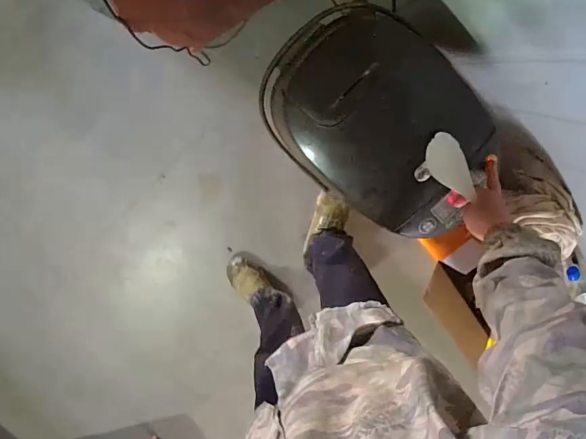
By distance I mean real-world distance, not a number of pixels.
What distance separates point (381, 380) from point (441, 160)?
0.313 meters

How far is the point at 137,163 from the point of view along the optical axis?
103.7 centimetres

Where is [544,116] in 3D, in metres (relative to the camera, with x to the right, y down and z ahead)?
(0.387, -0.179, 0.564)

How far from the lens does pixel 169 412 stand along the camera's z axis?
1.162m

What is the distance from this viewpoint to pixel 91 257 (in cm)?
103.2

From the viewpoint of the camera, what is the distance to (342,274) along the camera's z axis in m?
0.850

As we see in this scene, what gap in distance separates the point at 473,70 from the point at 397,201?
0.319m

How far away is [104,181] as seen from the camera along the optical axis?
1.019 metres

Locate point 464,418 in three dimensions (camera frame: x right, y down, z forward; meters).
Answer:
(0.195, 0.225, 0.410)

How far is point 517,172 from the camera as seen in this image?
74.8cm

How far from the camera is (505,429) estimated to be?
9.13 inches

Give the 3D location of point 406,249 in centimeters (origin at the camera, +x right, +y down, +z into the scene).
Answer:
(32.8, 8.4, 118.2)

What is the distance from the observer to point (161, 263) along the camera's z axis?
109.3 centimetres

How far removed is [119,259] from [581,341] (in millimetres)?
1055

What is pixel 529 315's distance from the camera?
33.7 cm
